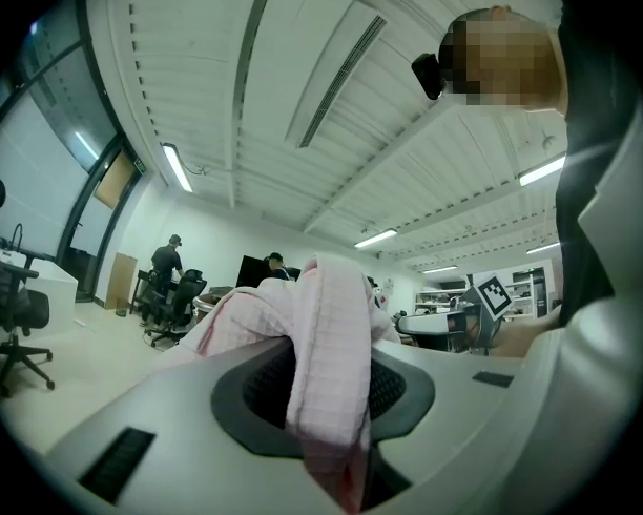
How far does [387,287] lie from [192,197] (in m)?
5.846

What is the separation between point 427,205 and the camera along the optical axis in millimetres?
2535

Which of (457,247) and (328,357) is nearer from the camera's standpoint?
(328,357)

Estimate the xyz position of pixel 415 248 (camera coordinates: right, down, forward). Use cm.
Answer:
(294.1, -26.6, 452.7)

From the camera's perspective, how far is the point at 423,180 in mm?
1996

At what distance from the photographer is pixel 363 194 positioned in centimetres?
262.8

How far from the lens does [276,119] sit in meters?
1.201

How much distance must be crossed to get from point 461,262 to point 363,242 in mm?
3686

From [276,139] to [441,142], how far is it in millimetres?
1915

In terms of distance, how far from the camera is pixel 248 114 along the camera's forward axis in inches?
44.56

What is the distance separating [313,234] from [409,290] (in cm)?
396.0

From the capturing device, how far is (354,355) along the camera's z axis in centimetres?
7.8

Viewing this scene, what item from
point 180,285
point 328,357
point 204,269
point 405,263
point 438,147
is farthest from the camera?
point 405,263

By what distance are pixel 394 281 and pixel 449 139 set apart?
14.483 feet

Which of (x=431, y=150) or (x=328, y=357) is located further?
(x=431, y=150)

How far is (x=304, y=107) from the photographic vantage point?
3.528ft

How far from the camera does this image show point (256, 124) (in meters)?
1.257

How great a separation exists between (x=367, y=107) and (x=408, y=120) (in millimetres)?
465

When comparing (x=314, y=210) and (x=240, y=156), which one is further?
(x=314, y=210)

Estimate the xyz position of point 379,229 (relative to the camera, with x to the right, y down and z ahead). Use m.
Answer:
(1.459, -0.694, 3.788)

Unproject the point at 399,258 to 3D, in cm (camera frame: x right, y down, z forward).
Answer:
(257.6, 2.8, 490.6)

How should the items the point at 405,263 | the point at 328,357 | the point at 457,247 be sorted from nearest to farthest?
the point at 328,357, the point at 457,247, the point at 405,263

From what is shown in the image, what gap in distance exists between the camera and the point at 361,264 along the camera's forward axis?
4.745 meters
